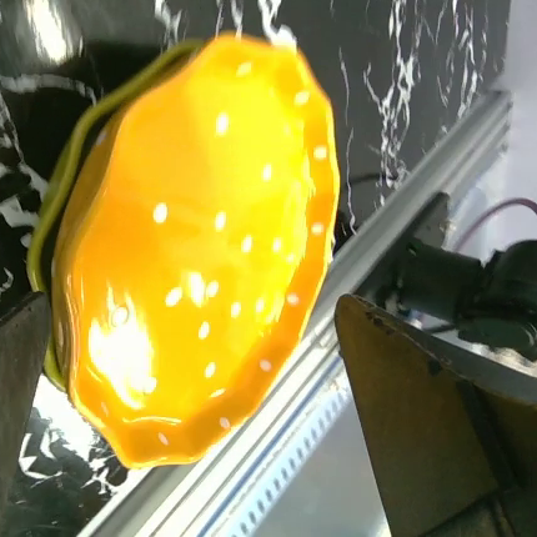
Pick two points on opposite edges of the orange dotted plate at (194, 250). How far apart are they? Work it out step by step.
Physical size ≈ 18.0 cm
Edges: (117, 454), (267, 45)
Size in the image = √((267 − 117)² + (454 − 45)²) = 436 px
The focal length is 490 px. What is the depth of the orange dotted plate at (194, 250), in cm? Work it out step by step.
Distance from the camera = focal length × physical size ÷ size in the image = 490 × 18.0 ÷ 436 = 20.2 cm
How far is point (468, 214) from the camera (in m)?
0.593
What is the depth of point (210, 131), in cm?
20.6
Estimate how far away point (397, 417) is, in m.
0.104
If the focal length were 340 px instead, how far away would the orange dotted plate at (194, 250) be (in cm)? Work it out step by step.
Distance from the camera = focal length × physical size ÷ size in the image = 340 × 18.0 ÷ 436 = 14.0 cm
